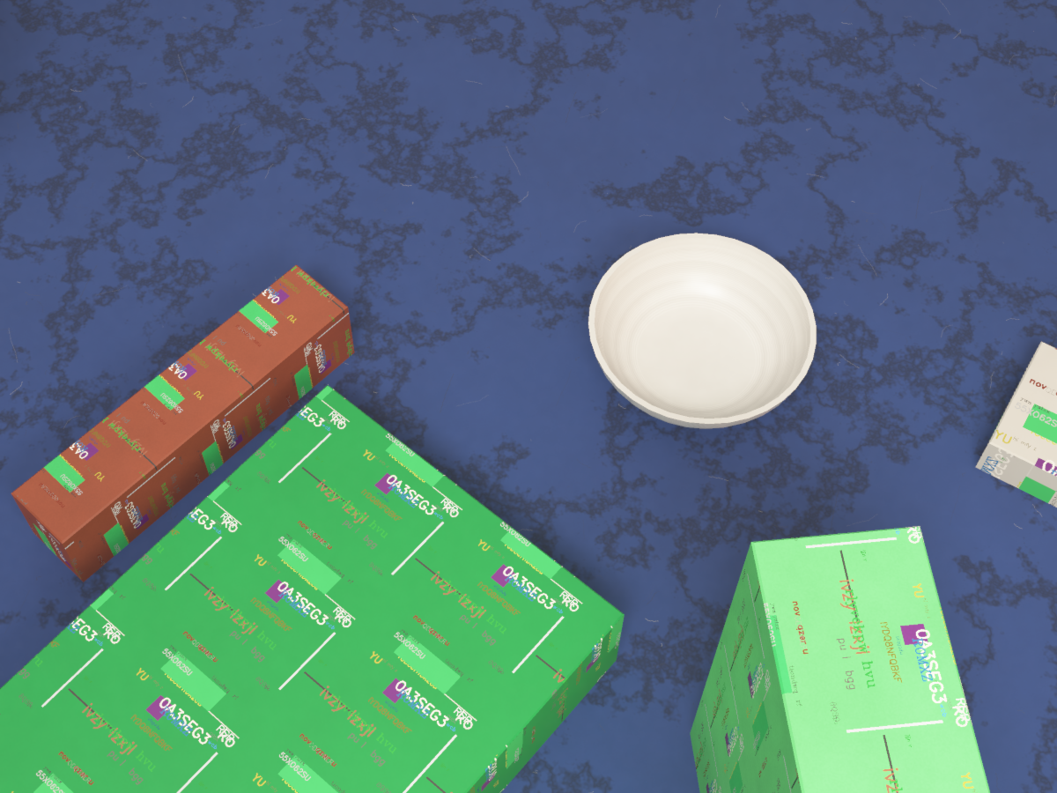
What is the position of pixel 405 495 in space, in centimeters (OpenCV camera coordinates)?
(-5.7, 4.6, 72.9)

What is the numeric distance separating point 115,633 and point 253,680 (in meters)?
0.066

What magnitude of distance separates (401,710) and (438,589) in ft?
0.191

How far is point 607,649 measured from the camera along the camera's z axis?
2.355 ft

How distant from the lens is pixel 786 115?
926 millimetres

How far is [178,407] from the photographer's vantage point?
76.6cm

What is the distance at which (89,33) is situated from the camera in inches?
37.40

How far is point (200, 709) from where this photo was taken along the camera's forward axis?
26.57 inches

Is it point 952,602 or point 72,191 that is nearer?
point 952,602

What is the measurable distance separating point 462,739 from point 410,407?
208 millimetres

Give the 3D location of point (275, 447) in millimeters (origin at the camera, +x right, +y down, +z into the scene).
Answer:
(-119, 24, 741)

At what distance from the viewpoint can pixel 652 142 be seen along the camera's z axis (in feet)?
2.998

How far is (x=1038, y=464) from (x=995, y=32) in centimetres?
31.8

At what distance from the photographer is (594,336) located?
0.804 m

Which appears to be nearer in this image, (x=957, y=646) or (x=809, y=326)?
(x=957, y=646)

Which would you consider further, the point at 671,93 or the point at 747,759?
the point at 671,93

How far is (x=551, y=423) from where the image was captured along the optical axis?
816mm
